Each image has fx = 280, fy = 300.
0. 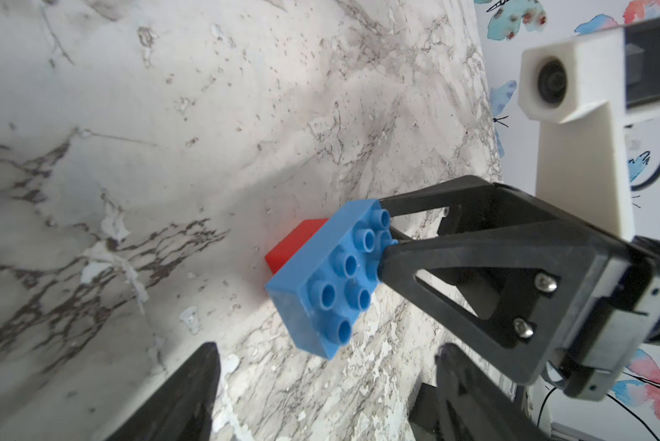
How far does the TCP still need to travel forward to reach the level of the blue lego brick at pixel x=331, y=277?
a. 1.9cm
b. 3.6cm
a. 1.9cm

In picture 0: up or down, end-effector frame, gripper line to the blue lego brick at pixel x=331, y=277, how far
Up 1.4cm

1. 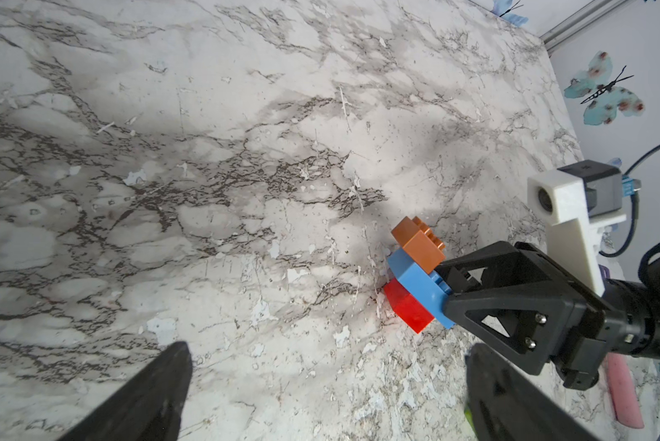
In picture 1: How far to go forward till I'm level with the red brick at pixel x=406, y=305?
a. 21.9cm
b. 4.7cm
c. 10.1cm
c. 10.1cm

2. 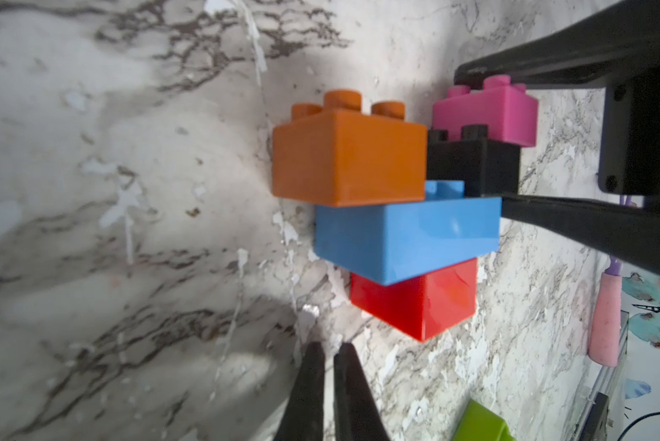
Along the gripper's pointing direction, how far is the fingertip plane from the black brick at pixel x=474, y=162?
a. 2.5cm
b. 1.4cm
a. 2.5cm

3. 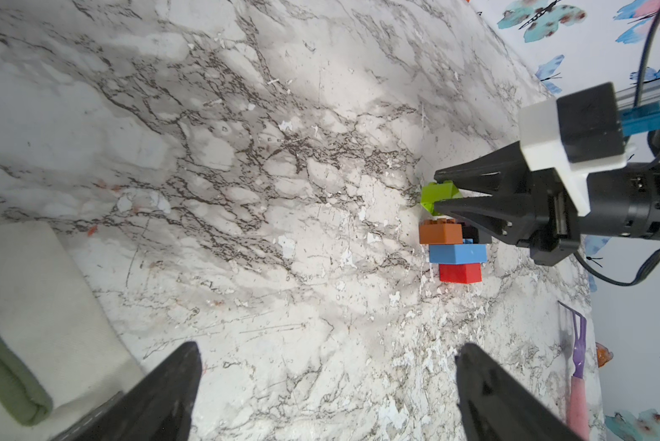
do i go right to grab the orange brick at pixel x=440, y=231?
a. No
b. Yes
b. Yes

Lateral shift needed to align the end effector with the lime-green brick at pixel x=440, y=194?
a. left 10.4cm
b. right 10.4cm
b. right 10.4cm

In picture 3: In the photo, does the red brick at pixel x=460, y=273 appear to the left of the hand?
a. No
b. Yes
a. No

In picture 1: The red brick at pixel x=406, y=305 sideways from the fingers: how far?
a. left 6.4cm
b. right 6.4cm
b. right 6.4cm

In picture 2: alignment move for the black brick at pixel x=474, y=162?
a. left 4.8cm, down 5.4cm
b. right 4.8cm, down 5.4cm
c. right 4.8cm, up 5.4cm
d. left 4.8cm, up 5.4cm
c. right 4.8cm, up 5.4cm

